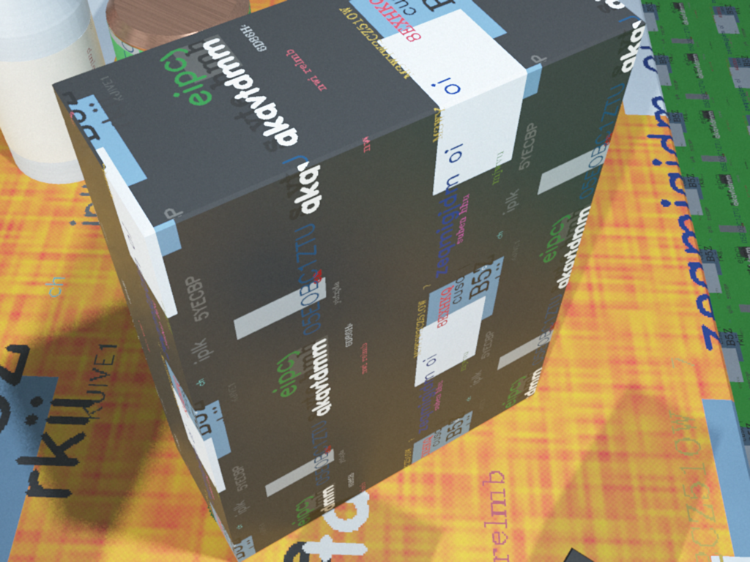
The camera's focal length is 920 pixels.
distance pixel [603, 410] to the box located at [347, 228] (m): 0.200
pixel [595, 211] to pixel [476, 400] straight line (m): 0.144
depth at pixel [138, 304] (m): 0.265
